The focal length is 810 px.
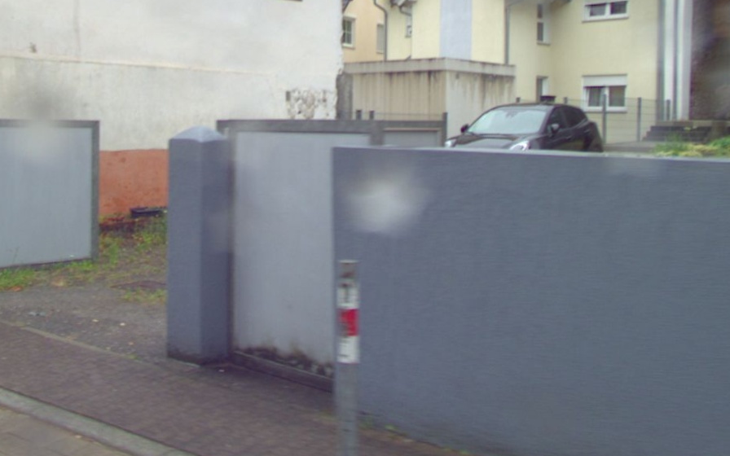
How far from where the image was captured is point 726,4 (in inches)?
1090

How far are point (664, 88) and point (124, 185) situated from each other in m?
20.7

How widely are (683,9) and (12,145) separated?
76.0ft

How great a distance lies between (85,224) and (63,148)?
0.85m

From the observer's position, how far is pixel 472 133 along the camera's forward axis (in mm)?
14830

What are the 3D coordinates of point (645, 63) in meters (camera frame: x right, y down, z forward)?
(8.77, -5.13, 26.93)

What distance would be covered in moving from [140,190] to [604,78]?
814 inches

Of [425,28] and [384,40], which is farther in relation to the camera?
[384,40]

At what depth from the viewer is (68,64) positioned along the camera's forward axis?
960cm

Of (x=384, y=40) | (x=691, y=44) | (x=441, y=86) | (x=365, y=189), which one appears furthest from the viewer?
(x=384, y=40)

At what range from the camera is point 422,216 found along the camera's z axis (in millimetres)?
3811

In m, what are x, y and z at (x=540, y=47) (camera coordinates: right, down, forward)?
(5.85, -5.95, 28.12)

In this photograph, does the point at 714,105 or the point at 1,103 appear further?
the point at 714,105

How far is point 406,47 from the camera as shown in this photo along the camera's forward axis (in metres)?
32.6

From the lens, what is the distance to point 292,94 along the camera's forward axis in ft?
43.1

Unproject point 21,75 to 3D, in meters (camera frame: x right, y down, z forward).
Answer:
(-4.07, -1.74, 9.09)

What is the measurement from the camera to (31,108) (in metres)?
9.28

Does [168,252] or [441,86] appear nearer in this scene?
[168,252]

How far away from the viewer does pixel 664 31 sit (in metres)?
26.5

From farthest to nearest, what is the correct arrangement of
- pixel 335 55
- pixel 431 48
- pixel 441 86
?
pixel 431 48, pixel 441 86, pixel 335 55

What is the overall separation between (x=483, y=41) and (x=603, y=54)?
13.3ft

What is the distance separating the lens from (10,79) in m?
9.00

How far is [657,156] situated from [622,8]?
9260 millimetres
